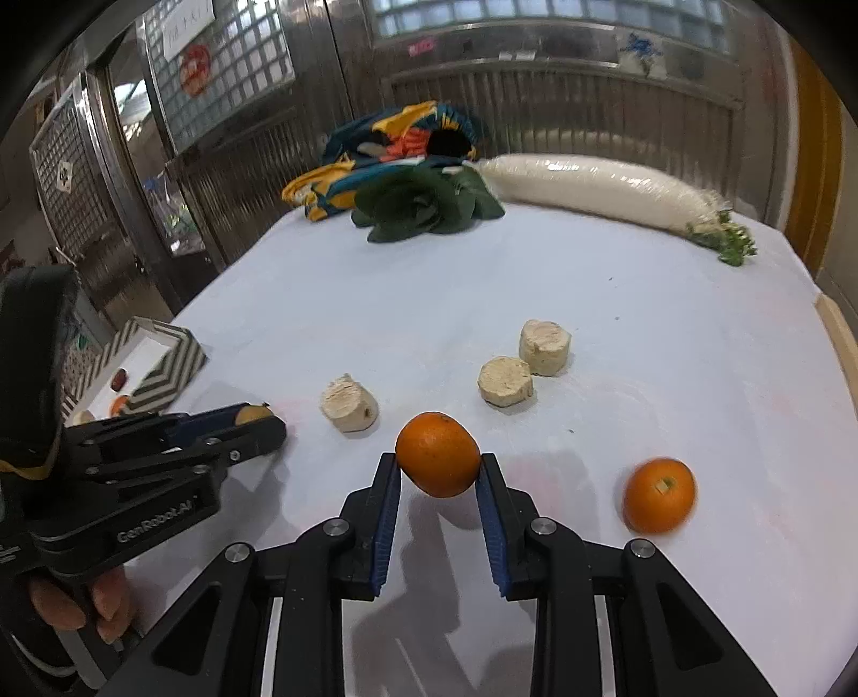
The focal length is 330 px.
Question: Could you estimate the x, y, z coordinates of the long wrapped white radish relative to the camera? I'd like them in cm, and the axes are x forward, y left, z up.
Answer: (28.4, -18.3, 20.2)

Question: Determine the 3D coordinates of the orange mandarin in the camera frame, defined as x forward, y left, z up, and express them in cm.
Answer: (10.4, -0.2, -2.3)

